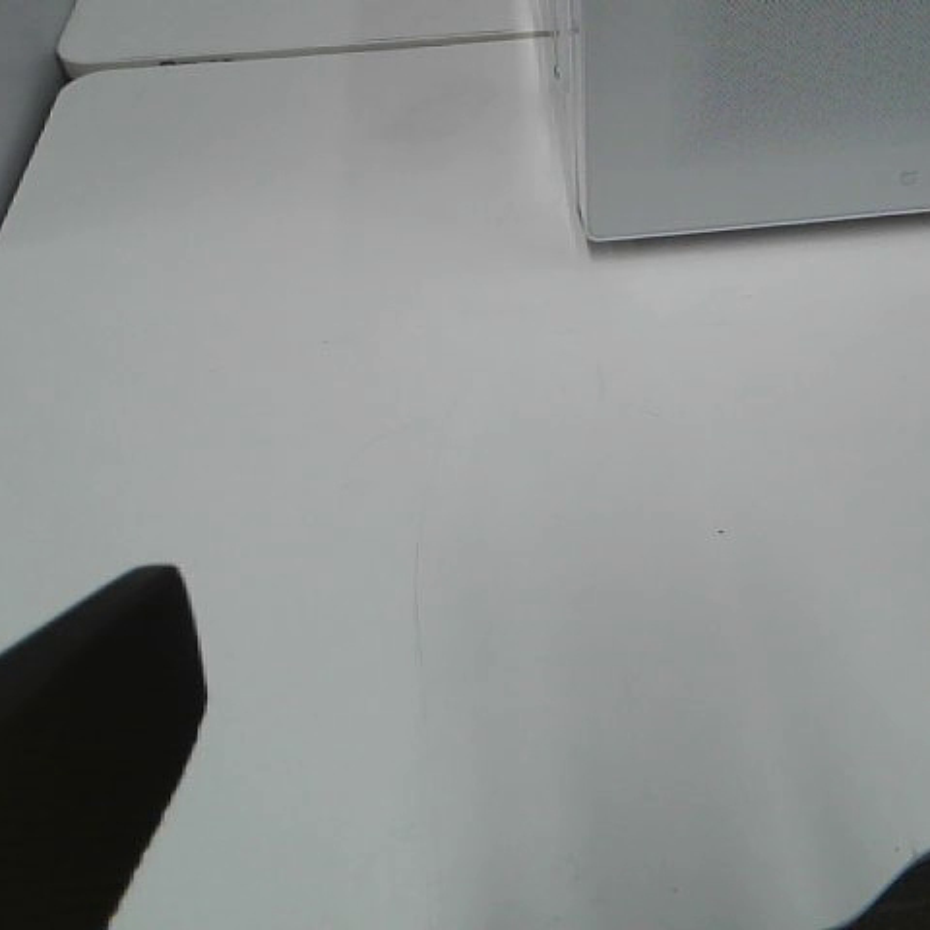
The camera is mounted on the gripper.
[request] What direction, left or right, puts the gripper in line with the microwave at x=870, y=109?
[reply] right
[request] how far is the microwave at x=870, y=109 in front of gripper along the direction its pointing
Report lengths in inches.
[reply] 16.2
